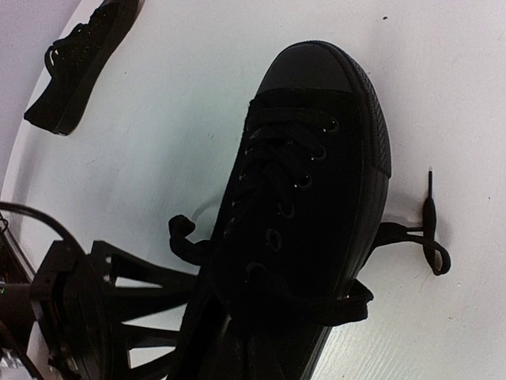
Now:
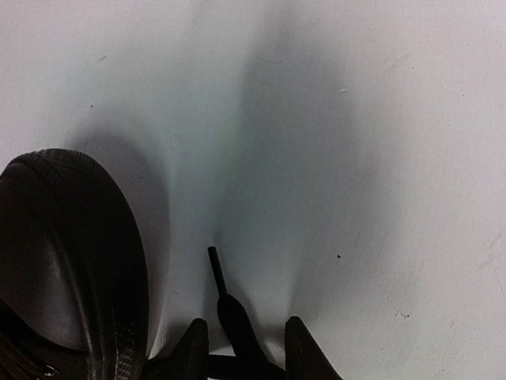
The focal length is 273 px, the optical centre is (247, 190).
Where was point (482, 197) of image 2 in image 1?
out of view
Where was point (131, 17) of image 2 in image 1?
[382, 54]
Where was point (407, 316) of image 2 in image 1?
out of view
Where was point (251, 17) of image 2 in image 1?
[449, 72]
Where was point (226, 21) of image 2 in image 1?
[438, 72]
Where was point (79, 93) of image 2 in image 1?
hidden
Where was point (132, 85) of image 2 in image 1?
[391, 94]
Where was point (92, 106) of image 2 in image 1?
hidden
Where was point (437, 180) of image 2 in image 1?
out of view
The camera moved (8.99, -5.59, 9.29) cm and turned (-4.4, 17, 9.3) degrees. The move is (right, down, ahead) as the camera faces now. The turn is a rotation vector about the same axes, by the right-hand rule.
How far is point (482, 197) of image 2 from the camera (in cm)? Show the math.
Match in image 1: out of view, so can't triangulate
Depth by eye ≈ 8.8 cm
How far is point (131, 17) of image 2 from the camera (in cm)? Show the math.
Match in image 1: (382, 54)
Lens distortion: too large to triangulate
Depth by eye ≈ 10.6 cm
